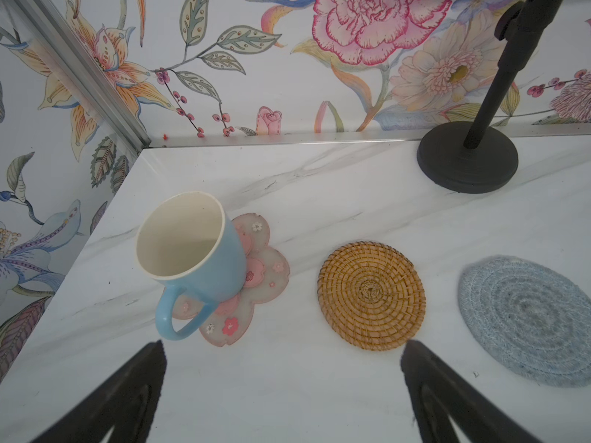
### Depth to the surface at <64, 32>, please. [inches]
13.2 inches

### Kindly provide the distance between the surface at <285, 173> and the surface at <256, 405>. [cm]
27.1 centimeters

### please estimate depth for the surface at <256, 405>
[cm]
23.2 centimeters

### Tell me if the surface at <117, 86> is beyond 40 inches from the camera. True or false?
False

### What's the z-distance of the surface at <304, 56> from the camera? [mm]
345 millimeters

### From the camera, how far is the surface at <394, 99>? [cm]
37.9 centimeters

